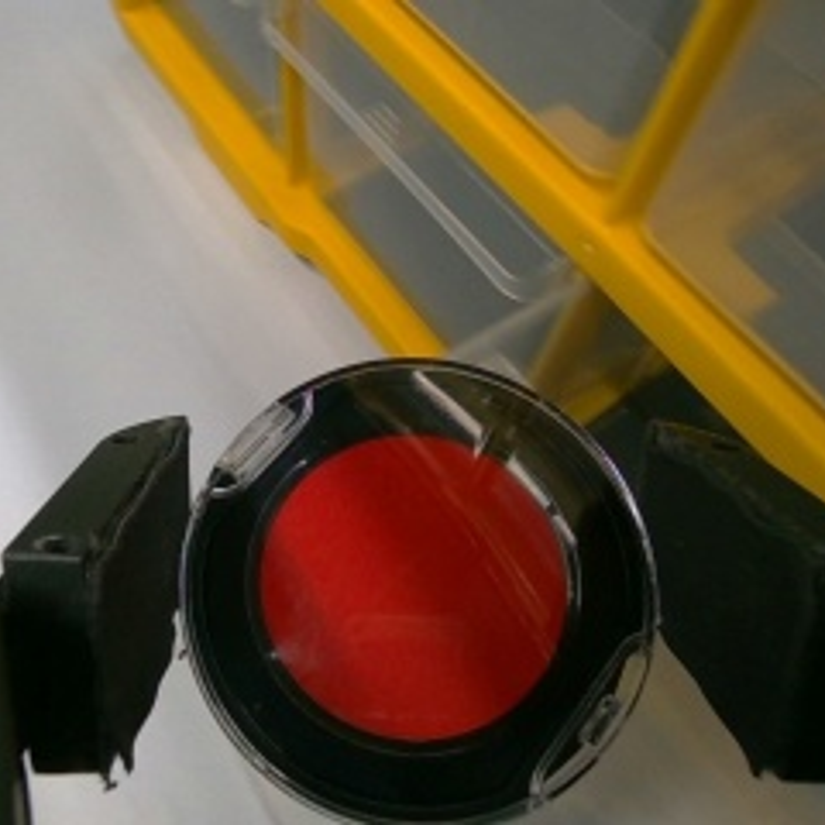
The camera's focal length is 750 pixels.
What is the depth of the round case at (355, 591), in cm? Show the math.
Physical size: about 5.0 cm
Endpoints: (183, 591), (654, 591)
Size in pixels = 654 - 183 = 471 px
Depth = focal length * physical size / size in pixels = 750 * 5.0 / 471 = 8.0 cm
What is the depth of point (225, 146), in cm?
28.0
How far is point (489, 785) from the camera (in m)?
0.074
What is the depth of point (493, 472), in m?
0.085
